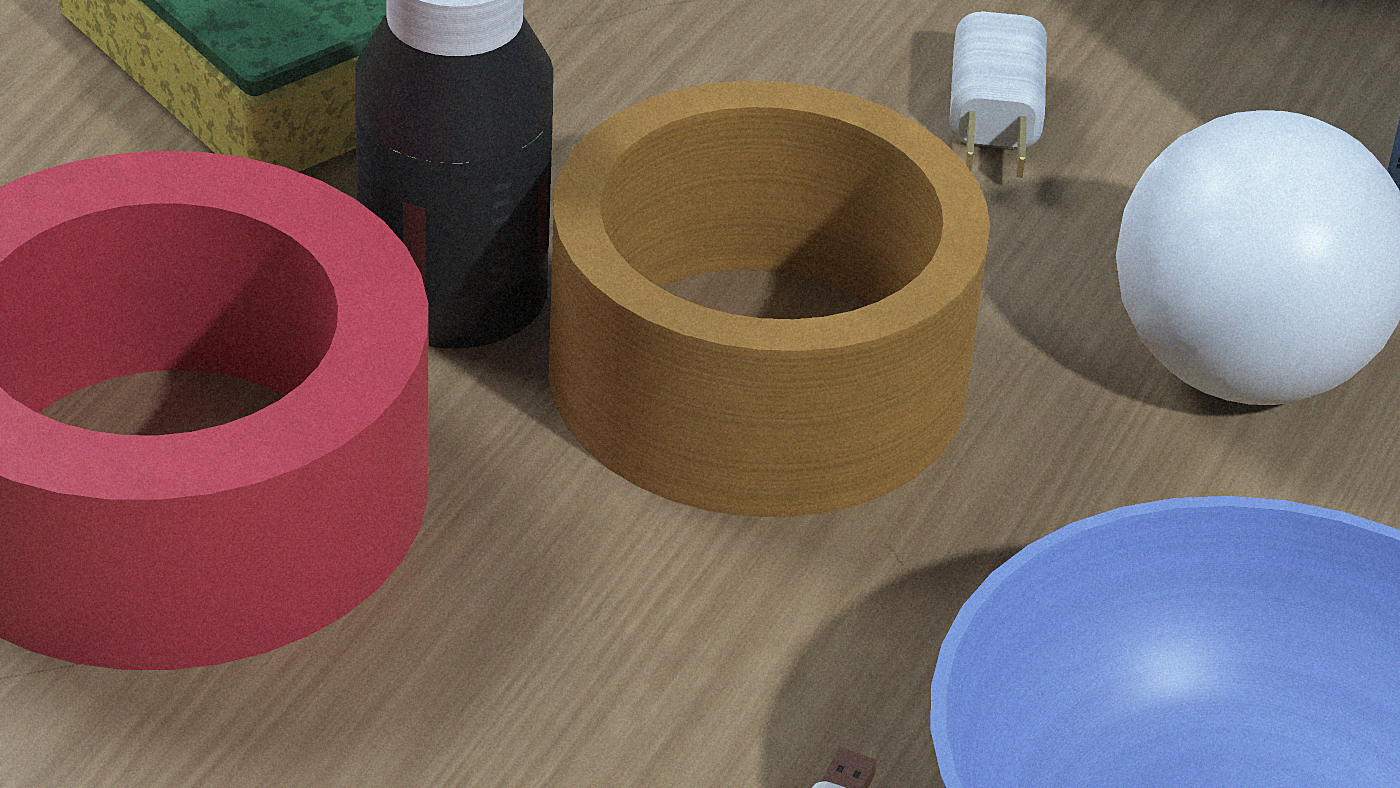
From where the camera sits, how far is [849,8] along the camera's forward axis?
0.89 m

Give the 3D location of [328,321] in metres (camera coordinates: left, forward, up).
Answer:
(0.080, 0.723, 0.016)

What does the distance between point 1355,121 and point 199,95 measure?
29.3 centimetres

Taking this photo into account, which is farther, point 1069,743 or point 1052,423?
point 1052,423

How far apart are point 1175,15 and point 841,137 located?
0.16 m

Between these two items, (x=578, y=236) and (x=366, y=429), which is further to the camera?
(x=578, y=236)

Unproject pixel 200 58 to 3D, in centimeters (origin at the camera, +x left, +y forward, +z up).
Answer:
(12.0, 80.7, 8.1)

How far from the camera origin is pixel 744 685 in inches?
27.39

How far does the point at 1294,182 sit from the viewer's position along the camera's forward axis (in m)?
0.73

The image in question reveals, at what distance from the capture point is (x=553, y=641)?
70.3cm

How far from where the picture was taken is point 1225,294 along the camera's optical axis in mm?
730

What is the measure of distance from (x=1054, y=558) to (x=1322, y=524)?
0.06 meters

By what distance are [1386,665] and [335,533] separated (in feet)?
0.71

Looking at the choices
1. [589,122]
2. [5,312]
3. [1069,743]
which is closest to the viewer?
[1069,743]

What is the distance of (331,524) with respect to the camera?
0.69 meters

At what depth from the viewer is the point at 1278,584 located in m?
0.69

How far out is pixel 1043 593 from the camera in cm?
67.6

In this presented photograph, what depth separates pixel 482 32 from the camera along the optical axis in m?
0.72

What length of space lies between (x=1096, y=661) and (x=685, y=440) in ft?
0.34

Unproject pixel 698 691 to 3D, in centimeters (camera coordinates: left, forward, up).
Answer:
(0.0, 69.4, -6.2)

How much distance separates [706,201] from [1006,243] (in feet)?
0.26

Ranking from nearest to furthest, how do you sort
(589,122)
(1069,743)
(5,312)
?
(1069,743), (5,312), (589,122)
